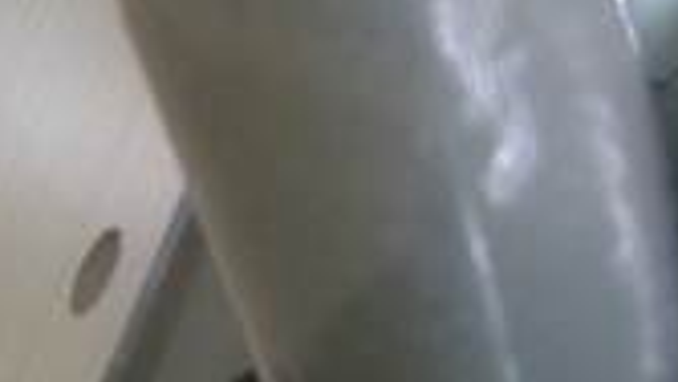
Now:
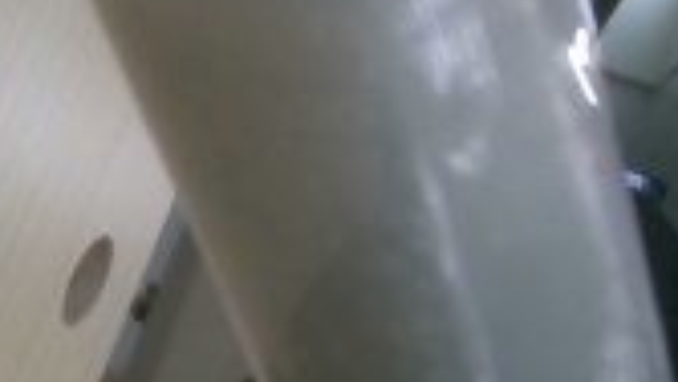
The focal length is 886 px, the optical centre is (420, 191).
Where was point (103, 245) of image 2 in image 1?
[111, 237]
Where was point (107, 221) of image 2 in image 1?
[116, 212]
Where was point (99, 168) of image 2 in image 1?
[109, 159]
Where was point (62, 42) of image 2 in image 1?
[76, 33]
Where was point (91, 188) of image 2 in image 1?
[101, 179]
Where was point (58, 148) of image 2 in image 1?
[70, 139]
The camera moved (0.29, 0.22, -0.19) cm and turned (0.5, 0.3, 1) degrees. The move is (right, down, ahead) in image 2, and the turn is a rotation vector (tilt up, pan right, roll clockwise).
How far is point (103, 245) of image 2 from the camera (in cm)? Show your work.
Same point in image 1: (111, 237)
Lens distortion: small
Without the rotation = (111, 237) rotated by (-0.5, -0.3, -1) degrees = (107, 250)
Parallax in y = 250 - 245 = 5 px, too small to triangulate
Estimated depth: about 49.7 cm
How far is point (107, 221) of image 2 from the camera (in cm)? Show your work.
Same point in image 1: (116, 212)
Lens distortion: small
Without the rotation = (116, 212) rotated by (-0.5, -0.3, -1) degrees = (111, 225)
Parallax in x = 111 - 107 = 4 px, too small to triangulate
Estimated depth: about 48.8 cm
